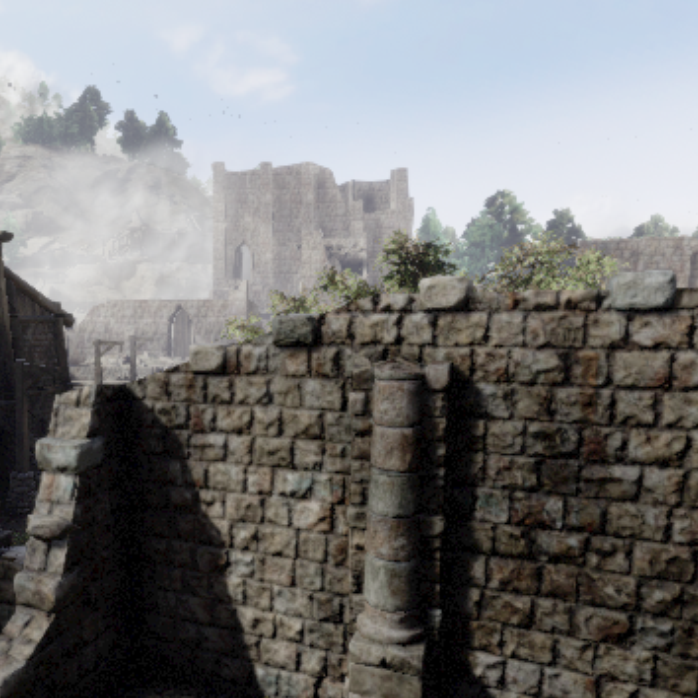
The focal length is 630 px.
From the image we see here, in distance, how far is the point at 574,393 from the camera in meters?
8.60

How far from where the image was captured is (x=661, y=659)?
8383 millimetres

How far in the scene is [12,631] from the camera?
821 centimetres

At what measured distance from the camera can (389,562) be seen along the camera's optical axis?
28.2 feet

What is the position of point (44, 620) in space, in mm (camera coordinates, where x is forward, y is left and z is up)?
(8332, 4447, -3981)

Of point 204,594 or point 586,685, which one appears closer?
point 586,685

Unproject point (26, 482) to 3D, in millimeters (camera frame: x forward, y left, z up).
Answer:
(18234, 10142, -4193)

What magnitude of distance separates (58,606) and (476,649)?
6067 mm

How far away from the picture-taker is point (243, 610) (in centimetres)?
986

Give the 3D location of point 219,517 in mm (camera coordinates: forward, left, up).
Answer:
(9896, 2116, -2772)

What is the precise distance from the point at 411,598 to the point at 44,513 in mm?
5599

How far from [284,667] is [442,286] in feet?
21.0

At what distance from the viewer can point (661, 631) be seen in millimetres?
8385

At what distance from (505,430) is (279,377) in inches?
129

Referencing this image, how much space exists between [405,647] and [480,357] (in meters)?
4.06

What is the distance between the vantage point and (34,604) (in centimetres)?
843

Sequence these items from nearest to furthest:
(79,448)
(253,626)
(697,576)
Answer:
(697,576), (79,448), (253,626)

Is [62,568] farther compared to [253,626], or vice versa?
[253,626]

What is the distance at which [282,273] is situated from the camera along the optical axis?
6759 cm

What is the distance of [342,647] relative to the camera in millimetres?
9460

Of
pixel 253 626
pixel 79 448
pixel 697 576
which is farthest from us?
pixel 253 626

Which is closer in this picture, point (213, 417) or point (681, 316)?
point (681, 316)

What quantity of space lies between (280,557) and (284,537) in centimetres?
34
